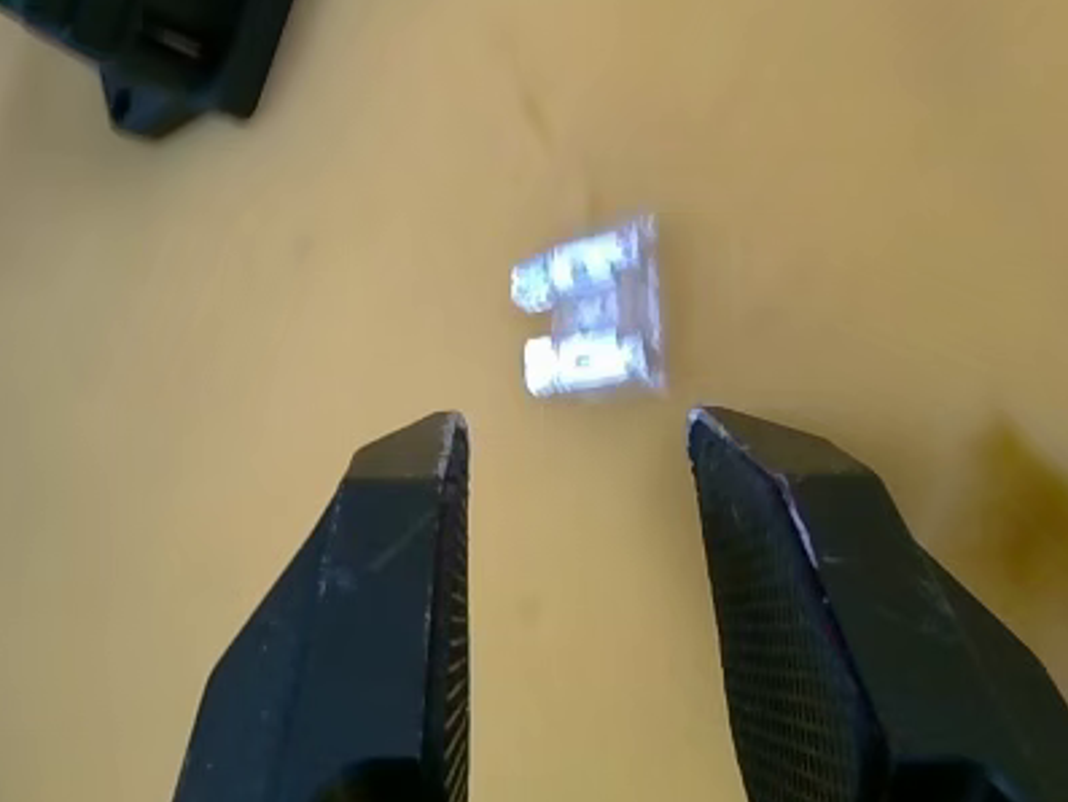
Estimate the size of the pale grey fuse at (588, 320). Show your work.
True span ≈ 1.8 cm
Edge pixels: (582, 237), (594, 392)
Apparent span = √((594 − 582)² + (392 − 237)²) = 155 px
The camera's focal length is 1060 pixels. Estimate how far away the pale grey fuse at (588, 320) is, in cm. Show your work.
Depth = focal length × true span ÷ apparent span = 1060 × 1.8 ÷ 155 = 12.3 cm
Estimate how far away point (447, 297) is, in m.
0.132
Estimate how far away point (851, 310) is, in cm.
9.7
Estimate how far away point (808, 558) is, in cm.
7.1
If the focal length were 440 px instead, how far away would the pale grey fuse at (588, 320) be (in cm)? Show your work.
Depth = focal length × true span ÷ apparent span = 440 × 1.8 ÷ 155 = 5.1 cm
